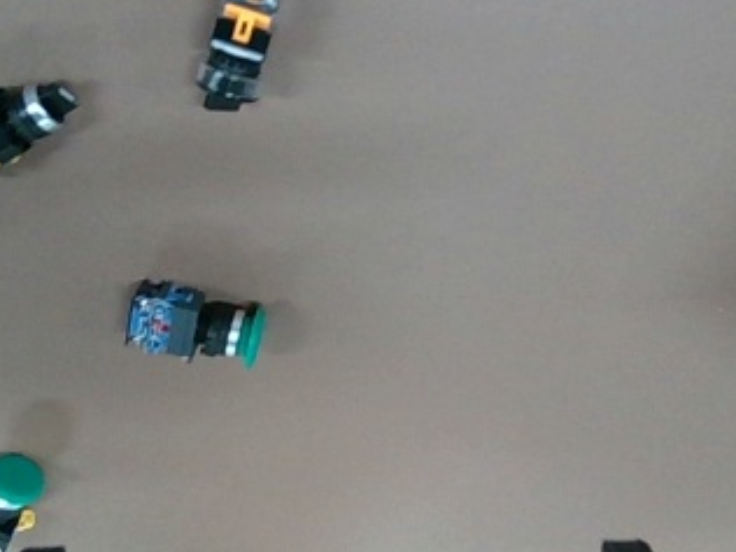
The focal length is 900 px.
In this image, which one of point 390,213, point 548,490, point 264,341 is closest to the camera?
point 390,213

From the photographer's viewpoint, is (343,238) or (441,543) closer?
(343,238)

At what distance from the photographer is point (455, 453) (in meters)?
0.611

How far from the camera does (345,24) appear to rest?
1.612ft

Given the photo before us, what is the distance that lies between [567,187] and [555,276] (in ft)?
0.191

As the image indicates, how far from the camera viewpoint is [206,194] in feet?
1.743

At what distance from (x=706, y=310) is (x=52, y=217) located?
1.337 ft

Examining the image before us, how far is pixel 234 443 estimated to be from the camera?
1.981 ft

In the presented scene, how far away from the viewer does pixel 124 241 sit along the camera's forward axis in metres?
0.542

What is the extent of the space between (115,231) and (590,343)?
0.303 m

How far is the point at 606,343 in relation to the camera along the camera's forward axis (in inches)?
22.77

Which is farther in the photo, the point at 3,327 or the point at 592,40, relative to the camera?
the point at 3,327

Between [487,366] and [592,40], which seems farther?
[487,366]

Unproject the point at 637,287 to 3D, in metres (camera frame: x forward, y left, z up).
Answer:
(0.562, -0.169, -0.007)

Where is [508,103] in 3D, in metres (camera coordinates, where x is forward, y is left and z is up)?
(0.512, -0.081, 0.099)

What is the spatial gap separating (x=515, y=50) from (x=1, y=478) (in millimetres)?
414

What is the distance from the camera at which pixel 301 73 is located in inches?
19.78

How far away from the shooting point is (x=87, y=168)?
523 millimetres

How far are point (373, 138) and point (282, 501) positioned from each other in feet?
0.862

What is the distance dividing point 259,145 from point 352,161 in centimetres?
5.4

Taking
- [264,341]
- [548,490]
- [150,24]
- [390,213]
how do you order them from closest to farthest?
1. [150,24]
2. [390,213]
3. [264,341]
4. [548,490]

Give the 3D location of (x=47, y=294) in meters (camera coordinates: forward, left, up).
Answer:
(0.556, 0.195, -0.011)

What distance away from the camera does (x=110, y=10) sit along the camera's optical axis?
0.486 m
